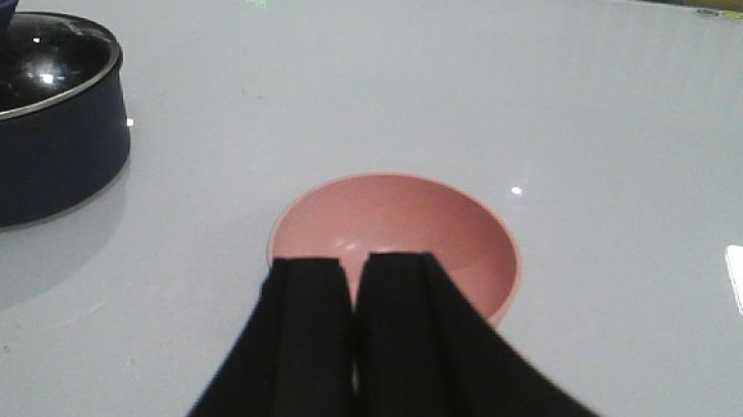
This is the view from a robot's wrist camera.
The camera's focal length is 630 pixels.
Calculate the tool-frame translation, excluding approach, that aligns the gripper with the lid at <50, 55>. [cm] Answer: Aligning the claw with the lid at <50, 55> in the gripper frame takes 20.6 centimetres left and 3.6 centimetres down.
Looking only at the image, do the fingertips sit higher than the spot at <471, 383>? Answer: Yes.
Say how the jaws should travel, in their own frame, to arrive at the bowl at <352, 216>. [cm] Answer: Go 0.4 centimetres right, 11.9 centimetres down and 25.5 centimetres forward.
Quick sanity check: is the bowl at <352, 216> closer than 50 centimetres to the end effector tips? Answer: Yes
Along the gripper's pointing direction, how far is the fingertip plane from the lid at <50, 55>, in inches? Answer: 13.1 inches.
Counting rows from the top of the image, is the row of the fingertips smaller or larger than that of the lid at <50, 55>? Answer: The row number is larger for the fingertips.
